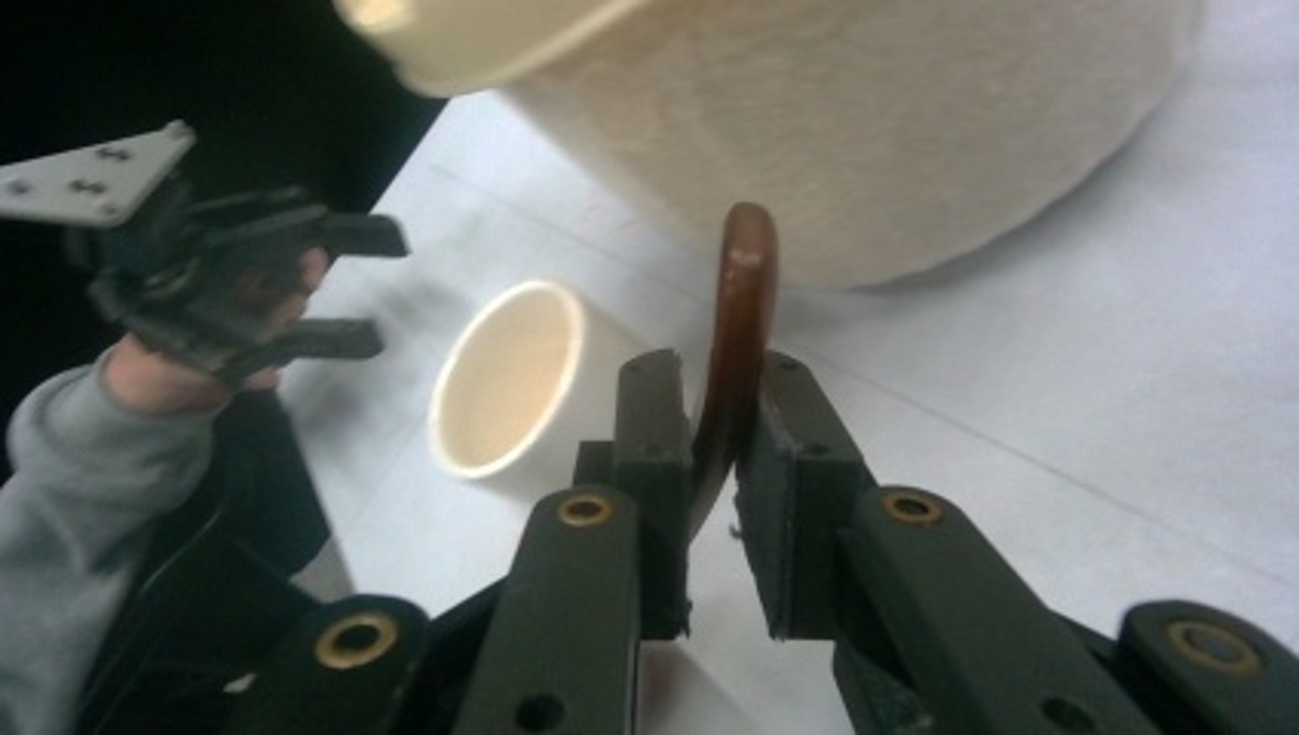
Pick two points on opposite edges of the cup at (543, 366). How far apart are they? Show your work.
True size ≈ 5.5 cm
Edges: (486, 481), (578, 298)
Size in pixels = √((578 - 486)² + (481 - 298)²) = 205 px
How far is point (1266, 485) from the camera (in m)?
0.131
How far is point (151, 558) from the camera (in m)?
0.409
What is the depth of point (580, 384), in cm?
17.1
